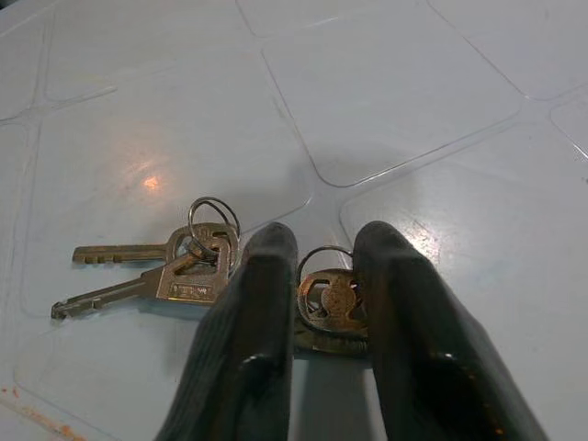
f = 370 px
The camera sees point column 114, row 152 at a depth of 0.161 metres.
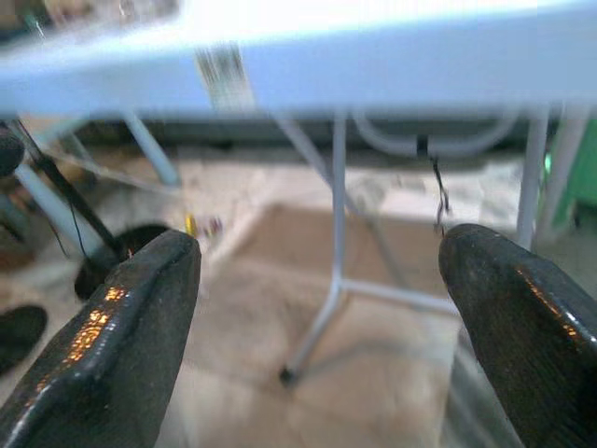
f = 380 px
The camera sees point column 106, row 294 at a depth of 0.067 metres.
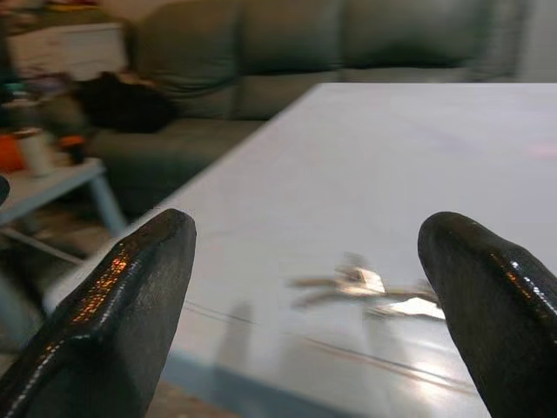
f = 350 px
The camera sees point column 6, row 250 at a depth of 0.801 metres.
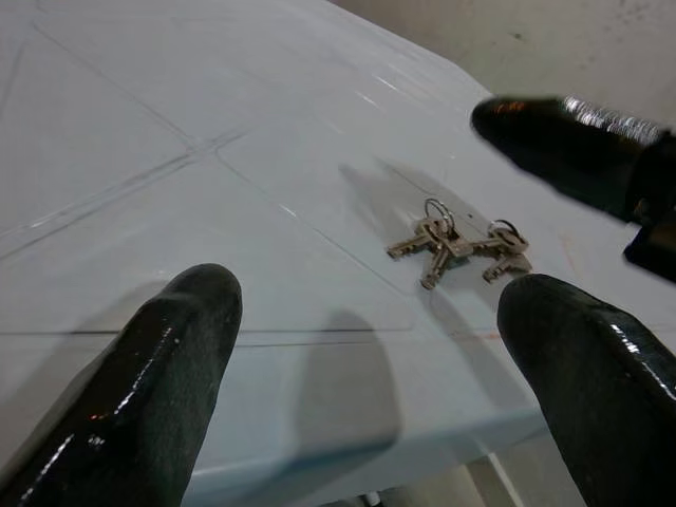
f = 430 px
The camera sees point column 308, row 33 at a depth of 0.480 metres.
